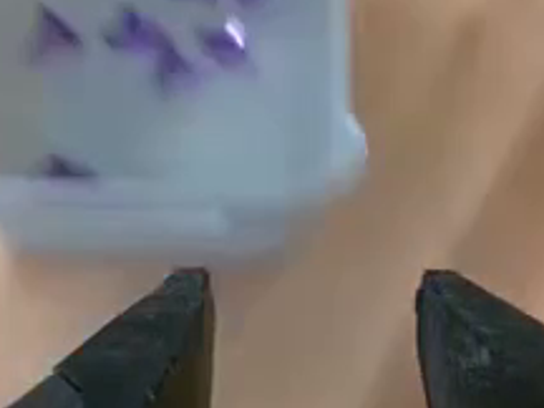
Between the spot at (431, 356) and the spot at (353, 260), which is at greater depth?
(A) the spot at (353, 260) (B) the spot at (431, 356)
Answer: (A) the spot at (353, 260)
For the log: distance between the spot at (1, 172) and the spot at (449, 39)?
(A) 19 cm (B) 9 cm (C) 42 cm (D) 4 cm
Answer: (A) 19 cm
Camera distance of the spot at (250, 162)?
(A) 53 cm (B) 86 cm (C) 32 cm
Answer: (C) 32 cm
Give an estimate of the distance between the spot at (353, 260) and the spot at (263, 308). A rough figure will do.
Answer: 4 cm
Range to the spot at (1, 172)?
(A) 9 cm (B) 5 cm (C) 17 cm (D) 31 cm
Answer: (D) 31 cm
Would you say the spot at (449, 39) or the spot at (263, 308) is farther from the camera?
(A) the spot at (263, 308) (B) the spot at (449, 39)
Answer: (B) the spot at (449, 39)
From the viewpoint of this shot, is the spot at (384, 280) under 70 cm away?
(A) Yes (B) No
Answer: (A) Yes
